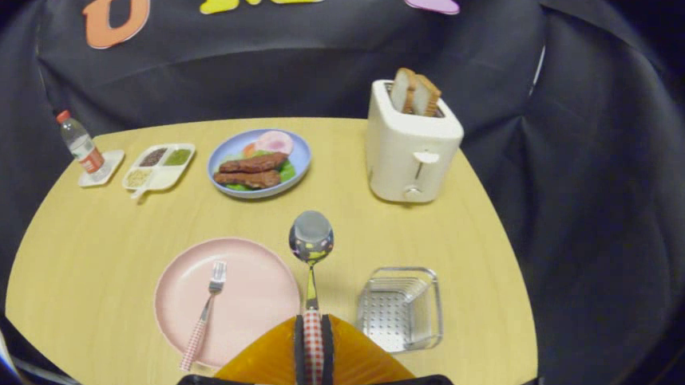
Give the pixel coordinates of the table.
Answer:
(85, 247)

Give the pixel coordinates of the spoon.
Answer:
(311, 254)

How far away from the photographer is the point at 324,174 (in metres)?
0.487

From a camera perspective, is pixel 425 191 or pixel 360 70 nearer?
pixel 425 191

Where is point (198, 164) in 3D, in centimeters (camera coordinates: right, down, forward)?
(-30.7, -7.3, 48.8)

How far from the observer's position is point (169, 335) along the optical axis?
215mm

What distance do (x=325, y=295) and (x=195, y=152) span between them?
0.459m

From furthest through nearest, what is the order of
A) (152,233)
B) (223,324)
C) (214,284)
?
(152,233), (214,284), (223,324)

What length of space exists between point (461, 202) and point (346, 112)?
18.35 inches

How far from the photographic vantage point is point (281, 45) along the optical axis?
0.565 meters

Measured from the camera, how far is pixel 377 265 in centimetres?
35.0

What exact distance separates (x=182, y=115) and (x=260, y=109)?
264 millimetres

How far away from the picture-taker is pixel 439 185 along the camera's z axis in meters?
0.409

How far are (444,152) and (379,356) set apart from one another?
0.326 meters

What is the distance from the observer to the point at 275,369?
0.074 m

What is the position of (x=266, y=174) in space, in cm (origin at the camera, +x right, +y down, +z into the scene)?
(-12.9, -3.5, 42.5)

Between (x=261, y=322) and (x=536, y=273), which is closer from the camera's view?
(x=261, y=322)

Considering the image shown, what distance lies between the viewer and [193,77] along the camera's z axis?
0.585 metres

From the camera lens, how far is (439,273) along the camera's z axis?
340 millimetres
